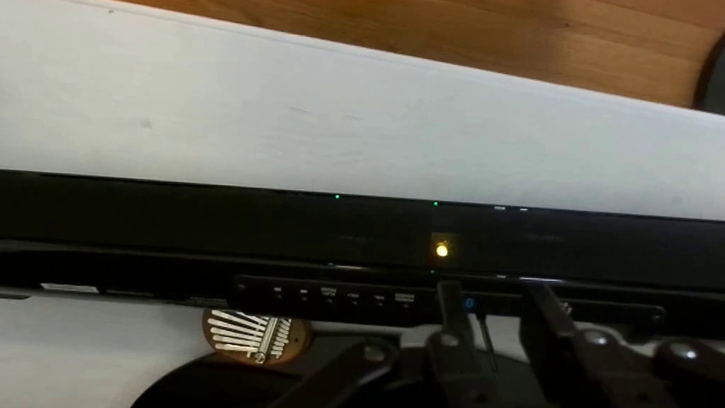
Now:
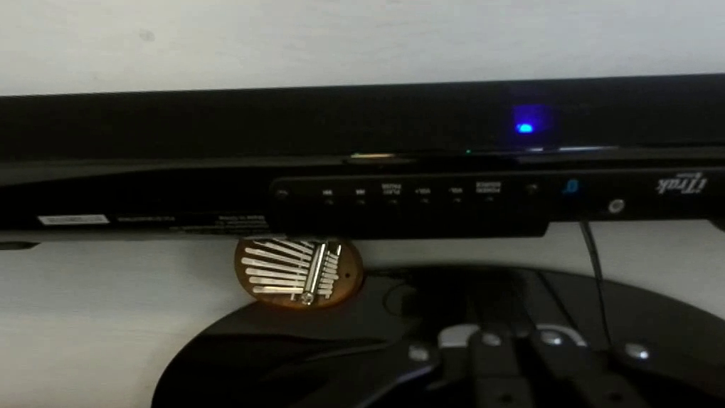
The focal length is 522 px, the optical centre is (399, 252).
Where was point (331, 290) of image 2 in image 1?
[281, 352]
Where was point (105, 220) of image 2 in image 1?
[96, 290]
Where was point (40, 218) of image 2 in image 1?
[42, 284]
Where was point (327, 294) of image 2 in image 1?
[277, 355]
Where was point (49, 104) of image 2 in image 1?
[57, 184]
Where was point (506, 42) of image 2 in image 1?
[444, 159]
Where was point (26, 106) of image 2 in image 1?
[38, 184]
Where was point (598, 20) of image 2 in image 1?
[520, 150]
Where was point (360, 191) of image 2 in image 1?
[303, 291]
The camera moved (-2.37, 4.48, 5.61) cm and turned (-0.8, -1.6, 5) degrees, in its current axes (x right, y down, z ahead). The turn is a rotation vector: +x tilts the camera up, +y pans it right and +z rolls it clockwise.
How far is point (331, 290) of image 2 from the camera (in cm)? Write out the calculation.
Match in image 1: (281, 352)
Lens distortion: small
Corrected for the turn = (281, 352) rotated by (0.8, 1.6, -5) degrees = (305, 353)
Shift in y = 353 - 290 = 63 px
Pixels from centre = 353 - 252 = 101 px
Depth = (focal length × move down - pixels from centre × move ahead) / shift = (522 × 4.48 - 101 × 5.61) / 63 = (2338.56 - 566.61) / 63 = 1771.95 / 63 = 28.1 cm
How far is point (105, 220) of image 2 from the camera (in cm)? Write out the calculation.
Match in image 1: (96, 290)
Lens distortion: small
Corrected for the turn = (96, 290) rotated by (0.8, 1.6, -5) degrees = (120, 307)
Shift in y = 307 - 220 = 87 px
Pixels from centre = 307 - 252 = 55 px
Depth = (focal length × move down - pixels from centre × move ahead) / shift = (522 × 4.48 - 55 × 5.61) / 87 = (2338.56 - 308.55) / 87 = 2030.01 / 87 = 23.3 cm
